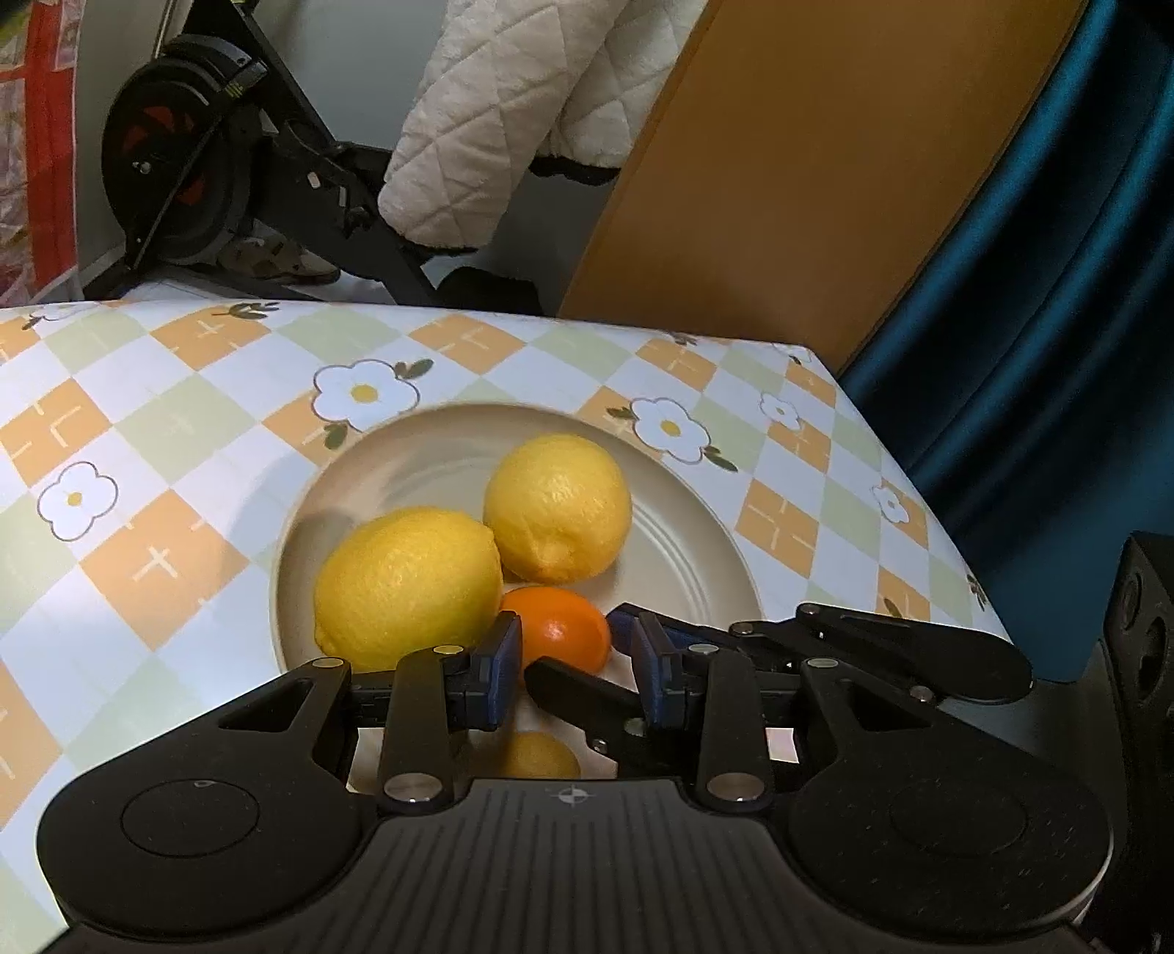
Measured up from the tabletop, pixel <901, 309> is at 4 inches.
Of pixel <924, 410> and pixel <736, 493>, pixel <736, 493> is lower.
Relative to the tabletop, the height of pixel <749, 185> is 5 inches.
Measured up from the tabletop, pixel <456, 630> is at 2 inches.
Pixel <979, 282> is 7 inches above the tabletop.
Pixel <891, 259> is 5 inches above the tabletop.
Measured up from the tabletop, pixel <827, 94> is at 10 inches.
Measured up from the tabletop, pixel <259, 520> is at 0 inches.
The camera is 8 inches above the tabletop.
